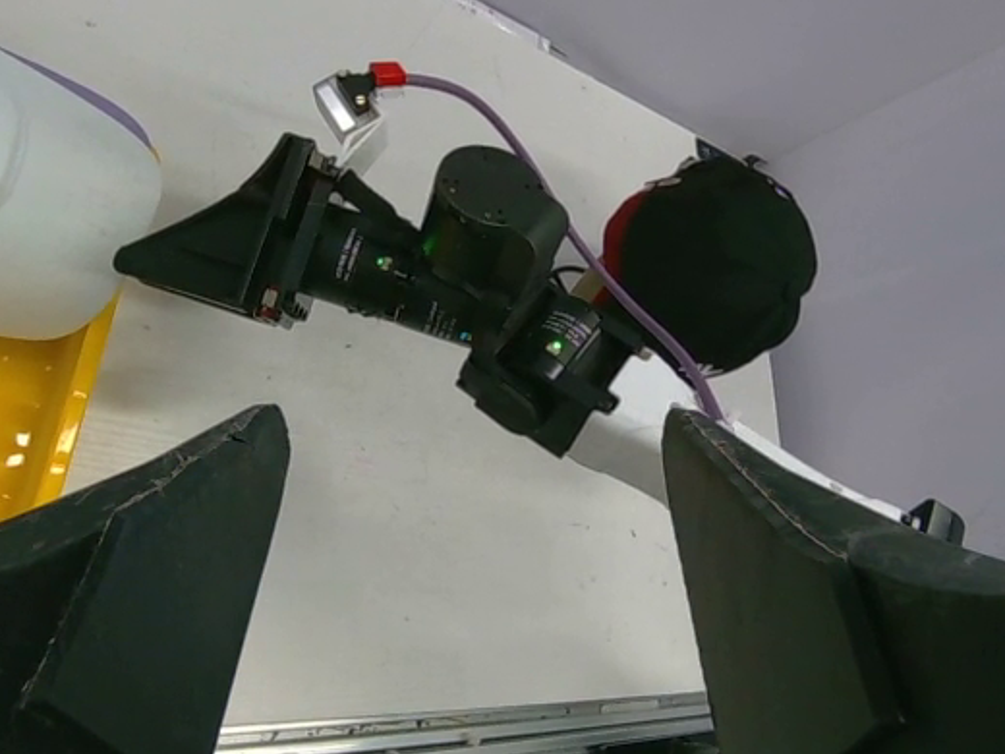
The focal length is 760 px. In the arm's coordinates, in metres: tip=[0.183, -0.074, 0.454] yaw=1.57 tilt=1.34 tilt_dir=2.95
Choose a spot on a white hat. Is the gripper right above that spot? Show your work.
White hat: pixel (26, 176)
Spot straight below the gripper: (63, 573)
Error right in the picture ≈ -0.077 m
Error up in the picture ≈ 0.208 m
Picture right, in the arm's axes = (cos(yaw), sin(yaw)) = (cos(1.57), sin(1.57)) = (0.001, 1.000)
Picture up, in the arm's axes = (-sin(yaw), cos(yaw)) = (-1.000, 0.001)
Move = error right * picture right + error up * picture up = -0.077 * (0.001, 1.000) + 0.208 * (-1.000, 0.001) = (-0.208, -0.077) m
Goal = tip + move = (0.183, -0.074) + (-0.208, -0.077) = (-0.025, -0.151) m
Distance to move = sqrt((-0.208)^2 + (-0.077)^2) = 0.222 m
Lined up (within 0.02 m)? 0.222 >= 0.02, so no
